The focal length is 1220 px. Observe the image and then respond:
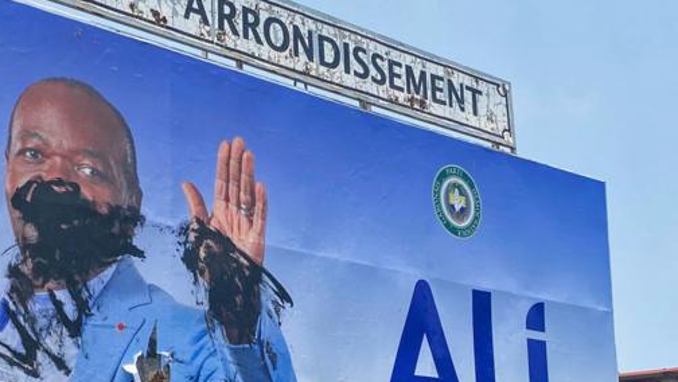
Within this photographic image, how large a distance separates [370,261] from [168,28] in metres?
3.33

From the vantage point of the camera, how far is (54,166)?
34.8 feet

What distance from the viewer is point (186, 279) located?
11.5 m

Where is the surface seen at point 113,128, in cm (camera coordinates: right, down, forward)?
(-208, -58, 1119)

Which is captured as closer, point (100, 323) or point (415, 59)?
point (100, 323)

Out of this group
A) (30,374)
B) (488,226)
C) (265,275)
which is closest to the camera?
(30,374)

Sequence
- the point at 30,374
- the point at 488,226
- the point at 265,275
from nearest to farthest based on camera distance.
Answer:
the point at 30,374
the point at 265,275
the point at 488,226

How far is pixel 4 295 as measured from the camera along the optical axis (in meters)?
9.97

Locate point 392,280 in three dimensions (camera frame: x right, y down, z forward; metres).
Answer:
(0.59, 0.99, 13.64)

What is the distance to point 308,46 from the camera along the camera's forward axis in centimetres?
1412

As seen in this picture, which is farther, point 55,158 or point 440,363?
point 440,363

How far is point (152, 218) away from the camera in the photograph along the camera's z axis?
37.1 feet

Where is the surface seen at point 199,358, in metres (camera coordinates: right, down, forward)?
(-1.31, 1.58, 11.41)

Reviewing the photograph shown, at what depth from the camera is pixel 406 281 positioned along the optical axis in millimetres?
13818

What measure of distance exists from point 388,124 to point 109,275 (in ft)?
14.9

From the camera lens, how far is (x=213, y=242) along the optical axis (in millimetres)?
11803

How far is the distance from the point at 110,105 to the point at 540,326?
677cm

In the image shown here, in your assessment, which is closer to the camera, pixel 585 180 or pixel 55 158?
pixel 55 158

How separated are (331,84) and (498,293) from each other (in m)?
3.30

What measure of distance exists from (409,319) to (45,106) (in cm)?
503

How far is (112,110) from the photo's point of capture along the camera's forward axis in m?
11.2

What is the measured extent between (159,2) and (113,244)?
3015mm

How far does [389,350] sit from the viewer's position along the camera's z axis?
13.3 m
